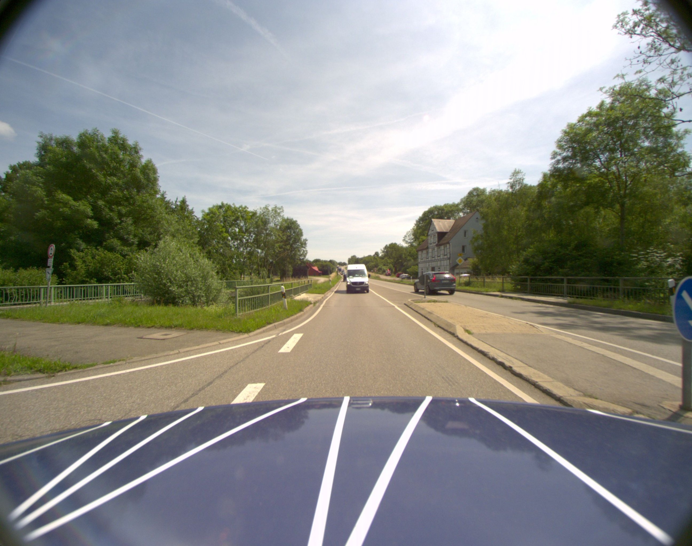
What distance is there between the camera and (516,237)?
2650cm

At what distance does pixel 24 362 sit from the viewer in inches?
175

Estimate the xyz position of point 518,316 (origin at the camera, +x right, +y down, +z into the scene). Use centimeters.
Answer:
(619, 149, 878)

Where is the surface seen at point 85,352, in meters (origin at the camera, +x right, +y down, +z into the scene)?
(-5.55, 1.63, 5.15)

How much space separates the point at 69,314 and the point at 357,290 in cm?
1682

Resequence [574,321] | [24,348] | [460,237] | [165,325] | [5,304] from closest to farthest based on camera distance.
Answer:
[24,348], [165,325], [574,321], [5,304], [460,237]

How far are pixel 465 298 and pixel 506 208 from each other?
1844 centimetres

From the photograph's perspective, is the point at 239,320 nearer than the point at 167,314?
Yes

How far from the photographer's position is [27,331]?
7268 mm

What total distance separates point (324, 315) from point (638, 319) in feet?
34.2

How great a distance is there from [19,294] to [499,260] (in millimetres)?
42356

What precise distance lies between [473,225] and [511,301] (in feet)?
130

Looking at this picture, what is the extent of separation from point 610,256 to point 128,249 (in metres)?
33.7

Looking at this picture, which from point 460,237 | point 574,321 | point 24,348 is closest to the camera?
point 24,348

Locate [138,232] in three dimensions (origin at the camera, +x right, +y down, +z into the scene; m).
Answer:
(-17.97, -3.77, 20.96)

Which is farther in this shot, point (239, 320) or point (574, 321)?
point (574, 321)

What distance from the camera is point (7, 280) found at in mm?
13855

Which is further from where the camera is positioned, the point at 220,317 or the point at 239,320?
the point at 220,317

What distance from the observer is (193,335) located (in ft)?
21.6

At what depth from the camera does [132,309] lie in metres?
8.95

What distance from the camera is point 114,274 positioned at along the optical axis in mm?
18128

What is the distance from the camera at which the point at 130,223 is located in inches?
793

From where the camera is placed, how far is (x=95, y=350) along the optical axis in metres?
5.27
